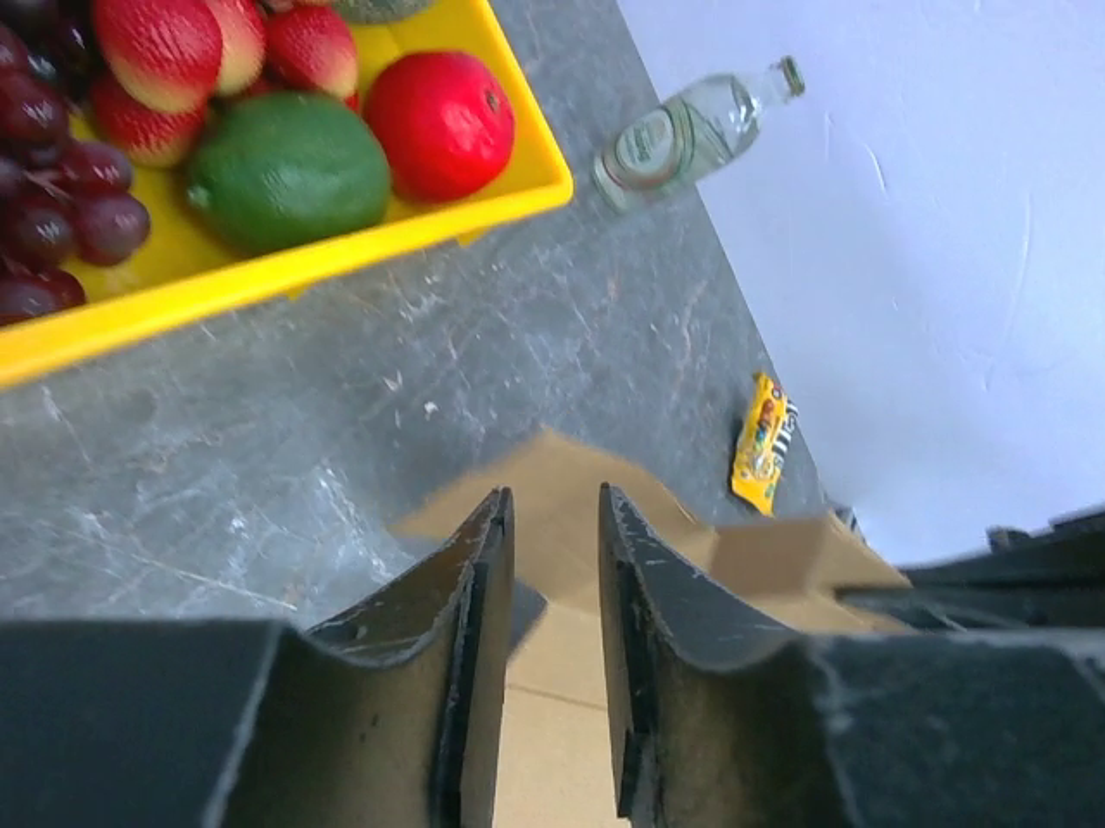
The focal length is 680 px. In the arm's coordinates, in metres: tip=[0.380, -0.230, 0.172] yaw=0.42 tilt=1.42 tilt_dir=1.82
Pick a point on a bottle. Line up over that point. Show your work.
Bottle: pixel (700, 130)
Spot straight below the gripper: (233, 608)
Gap right in the picture ≈ 0.220 m
Gap up in the picture ≈ 0.364 m
Picture right, in the arm's axes = (cos(yaw), sin(yaw)) = (cos(0.42), sin(0.42)) = (0.913, 0.408)
Picture up, in the arm's axes = (-sin(yaw), cos(yaw)) = (-0.408, 0.913)
Move = gap right * picture right + gap up * picture up = 0.220 * (0.913, 0.408) + 0.364 * (-0.408, 0.913) = (0.052, 0.422) m
New position = tip + move = (0.380, -0.230) + (0.052, 0.422) = (0.432, 0.192) m
Distance to move = sqrt(0.052^2 + 0.422^2) = 0.425 m
Lined up already (within 0.02 m)? 0.425 >= 0.02, so no
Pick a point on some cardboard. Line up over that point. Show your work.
Cardboard: pixel (784, 564)
Spot straight below the gripper: (233, 608)
Gap right in the picture ≈ 0.139 m
Gap up in the picture ≈ 0.015 m
Picture right, in the arm's axes = (cos(yaw), sin(yaw)) = (cos(0.42), sin(0.42)) = (0.913, 0.408)
Picture up, in the arm's axes = (-sin(yaw), cos(yaw)) = (-0.408, 0.913)
Move = gap right * picture right + gap up * picture up = 0.139 * (0.913, 0.408) + 0.015 * (-0.408, 0.913) = (0.121, 0.070) m
New position = tip + move = (0.380, -0.230) + (0.121, 0.070) = (0.501, -0.160) m
Distance to move = sqrt(0.121^2 + 0.070^2) = 0.140 m
Lined up already (within 0.02 m)? 0.140 >= 0.02, so no
